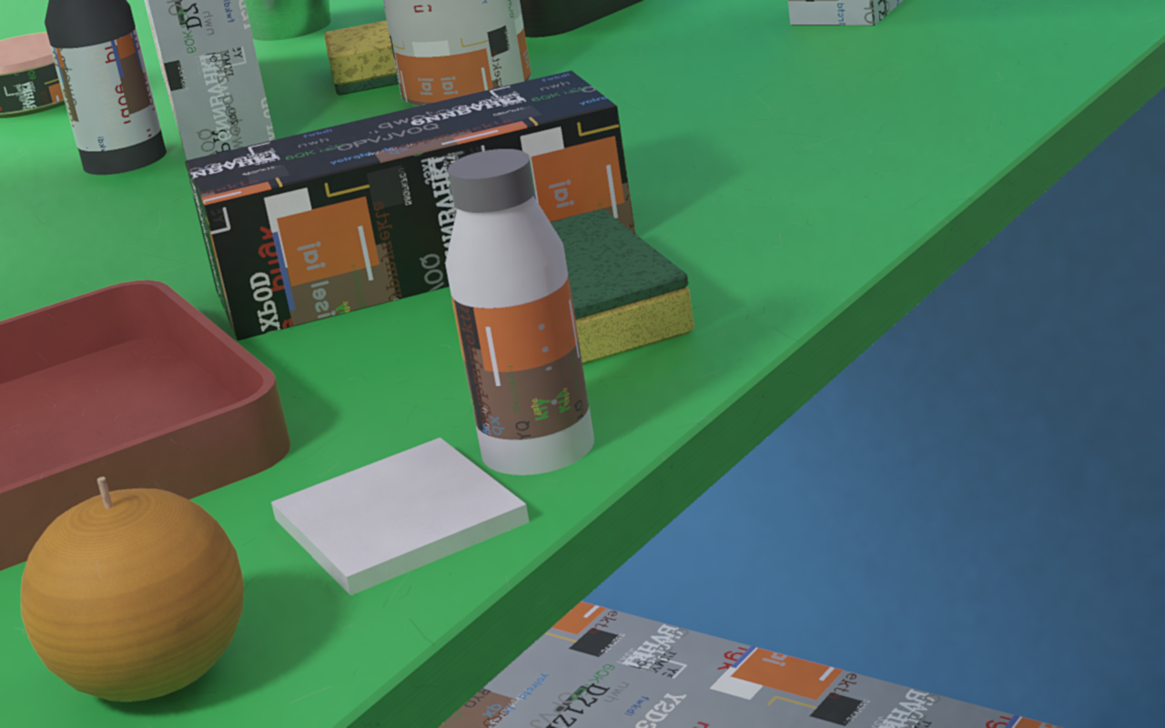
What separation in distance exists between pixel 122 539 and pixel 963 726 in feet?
4.708

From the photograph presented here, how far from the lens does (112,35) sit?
1.120 meters

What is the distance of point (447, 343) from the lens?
0.858 metres

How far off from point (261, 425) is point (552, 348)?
127 mm

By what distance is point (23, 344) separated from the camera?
88.1cm

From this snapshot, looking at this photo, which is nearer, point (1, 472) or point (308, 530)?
point (308, 530)

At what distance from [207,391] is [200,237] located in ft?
0.681

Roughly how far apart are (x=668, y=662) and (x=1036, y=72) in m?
1.128

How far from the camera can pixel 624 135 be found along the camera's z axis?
3.542ft

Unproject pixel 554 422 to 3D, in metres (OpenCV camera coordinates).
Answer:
(-0.010, 0.022, 0.730)

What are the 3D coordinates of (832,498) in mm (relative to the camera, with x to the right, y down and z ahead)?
(247, 133, 1934)

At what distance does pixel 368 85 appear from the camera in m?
1.228

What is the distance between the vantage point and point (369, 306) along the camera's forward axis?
908 millimetres

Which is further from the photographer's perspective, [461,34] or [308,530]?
[461,34]

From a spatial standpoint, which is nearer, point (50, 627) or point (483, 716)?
point (50, 627)

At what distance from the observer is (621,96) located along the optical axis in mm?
1145

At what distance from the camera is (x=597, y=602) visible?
7.231 feet
